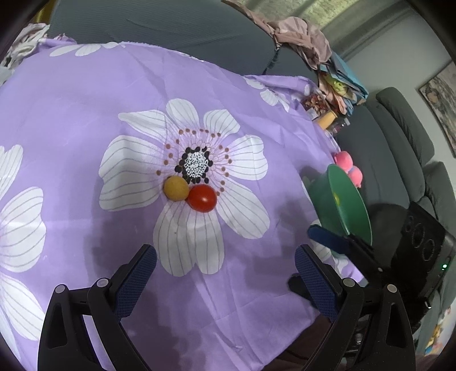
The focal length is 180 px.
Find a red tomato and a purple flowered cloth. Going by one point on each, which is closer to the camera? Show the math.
Red tomato: pixel (201, 199), depth: about 18.5 cm
Purple flowered cloth: pixel (99, 123), depth: about 14.8 cm
Depths: 14.8 < 18.5
Closer: purple flowered cloth
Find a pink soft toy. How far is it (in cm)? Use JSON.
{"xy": [342, 159], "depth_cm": 61.3}
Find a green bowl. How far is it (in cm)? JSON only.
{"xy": [330, 189], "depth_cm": 26.6}
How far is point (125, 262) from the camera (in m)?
0.115
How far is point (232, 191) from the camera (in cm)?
23.9
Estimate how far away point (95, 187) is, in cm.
12.6
